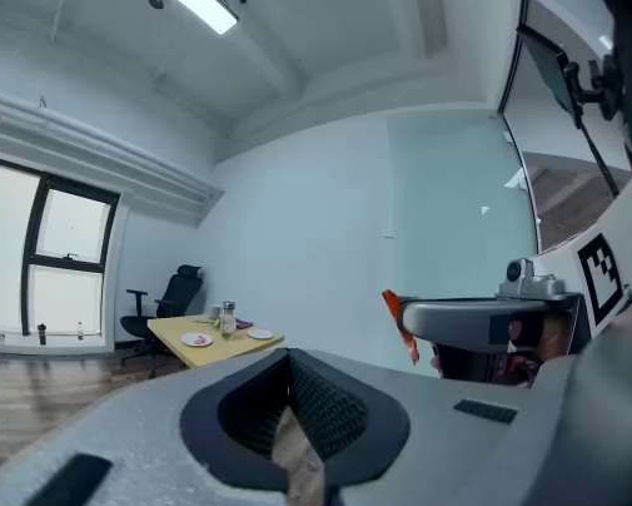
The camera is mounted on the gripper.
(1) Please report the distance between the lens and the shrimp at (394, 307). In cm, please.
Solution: Estimated at 14.3 cm.
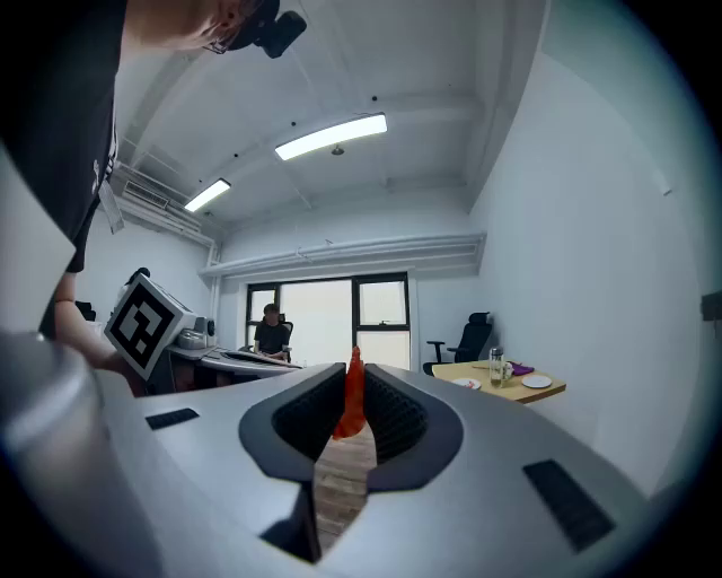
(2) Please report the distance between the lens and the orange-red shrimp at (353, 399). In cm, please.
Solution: Estimated at 9.5 cm.
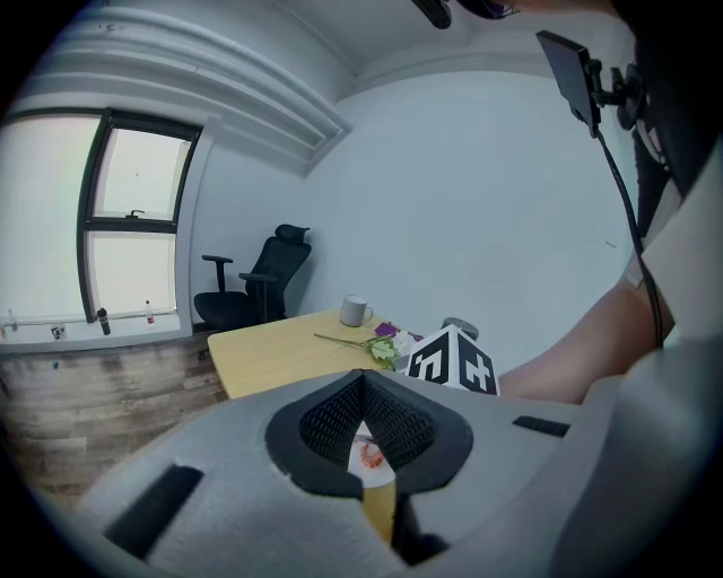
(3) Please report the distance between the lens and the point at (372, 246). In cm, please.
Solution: Estimated at 115.9 cm.
